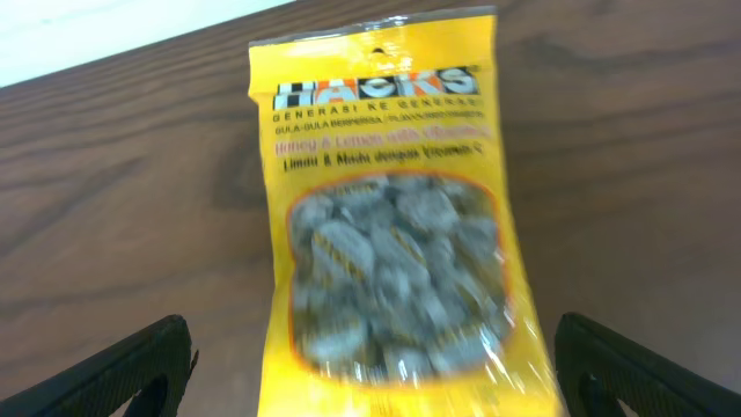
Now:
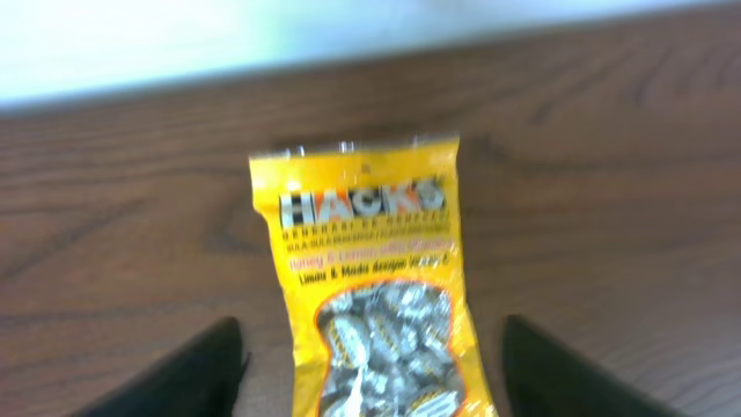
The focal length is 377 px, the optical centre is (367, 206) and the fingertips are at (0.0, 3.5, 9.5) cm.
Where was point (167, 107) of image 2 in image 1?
[162, 56]
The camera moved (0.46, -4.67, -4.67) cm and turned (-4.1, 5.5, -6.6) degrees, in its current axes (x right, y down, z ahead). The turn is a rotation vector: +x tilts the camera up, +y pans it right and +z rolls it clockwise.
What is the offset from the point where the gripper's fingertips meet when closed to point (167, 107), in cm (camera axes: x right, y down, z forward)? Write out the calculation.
Match in image 1: (162, 56)
Lens distortion: small
With the camera's turn undone = (162, 56) rotated by (4.1, -5.5, 6.6) degrees = (126, -14)
Shift in y = -14 - 107 = -121 px
Pixels from centre = -14 - 206 = -220 px
Depth = (focal length * move down - pixels from centre * move ahead) / shift = (377 * (-4.67) - (-220) * (-4.67)) / (-121) = (-1760.59 - 1027.4) / (-121) = -2787.99 / (-121) = 23.0 cm
Right of the camera: about -12.3 cm
Down from the camera: about -6.2 cm
Offset = (right, down, depth) - fingertips = (-12.3, -6.2, 23.0) - (0.0, 3.5, 9.5) = (-12.3, -9.7, 13.5) cm
Between the fingers? no
